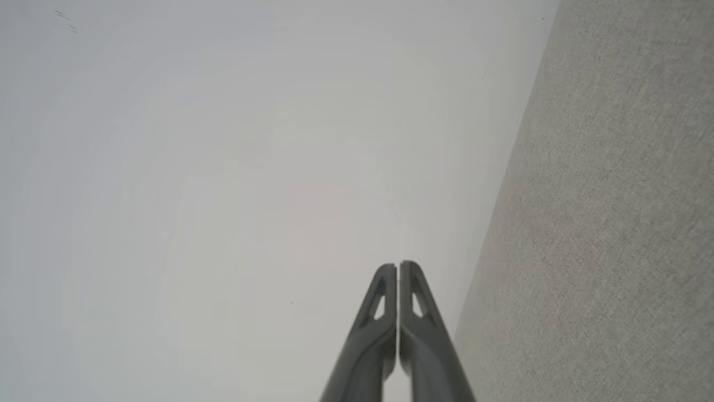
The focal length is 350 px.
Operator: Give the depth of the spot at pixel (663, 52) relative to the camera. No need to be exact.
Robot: Roughly 7 inches
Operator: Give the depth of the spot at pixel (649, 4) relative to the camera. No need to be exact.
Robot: Roughly 7 inches
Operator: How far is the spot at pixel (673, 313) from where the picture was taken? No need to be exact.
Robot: Roughly 6 inches
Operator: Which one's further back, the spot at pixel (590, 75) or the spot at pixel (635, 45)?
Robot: The spot at pixel (590, 75)
